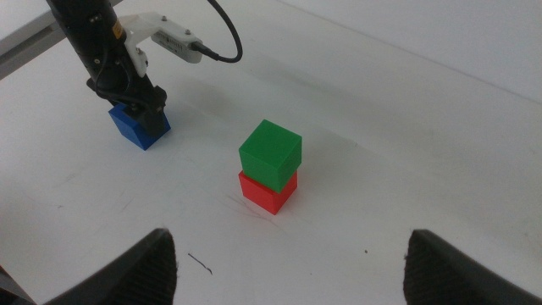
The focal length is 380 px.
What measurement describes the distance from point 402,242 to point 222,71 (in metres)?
0.370

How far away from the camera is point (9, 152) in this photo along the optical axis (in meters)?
0.560

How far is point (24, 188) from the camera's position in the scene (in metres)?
0.523

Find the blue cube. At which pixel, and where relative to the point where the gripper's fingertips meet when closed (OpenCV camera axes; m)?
(135, 128), offset (-0.188, -0.063, 0.392)

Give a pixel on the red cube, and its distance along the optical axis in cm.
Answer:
[267, 191], 44.4 cm

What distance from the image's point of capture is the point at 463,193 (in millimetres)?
484

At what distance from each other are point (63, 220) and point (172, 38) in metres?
0.269

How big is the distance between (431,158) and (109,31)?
421 millimetres

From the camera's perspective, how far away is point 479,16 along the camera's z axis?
536mm

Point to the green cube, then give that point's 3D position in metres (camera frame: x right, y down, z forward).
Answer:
(270, 152), at (-0.001, 0.000, 0.405)

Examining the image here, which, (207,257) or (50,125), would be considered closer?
(207,257)

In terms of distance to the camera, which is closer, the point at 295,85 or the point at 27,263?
the point at 27,263

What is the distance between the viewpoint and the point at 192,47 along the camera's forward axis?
0.469 m

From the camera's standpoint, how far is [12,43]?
2.362ft

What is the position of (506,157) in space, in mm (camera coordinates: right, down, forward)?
(313, 7, 512)

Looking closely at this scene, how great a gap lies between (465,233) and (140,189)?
408 millimetres

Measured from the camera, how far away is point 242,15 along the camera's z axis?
69.6 centimetres

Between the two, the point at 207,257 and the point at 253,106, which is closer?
the point at 207,257

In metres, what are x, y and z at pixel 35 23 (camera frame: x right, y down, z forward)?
(-0.451, -0.245, 0.734)

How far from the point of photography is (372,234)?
457 millimetres
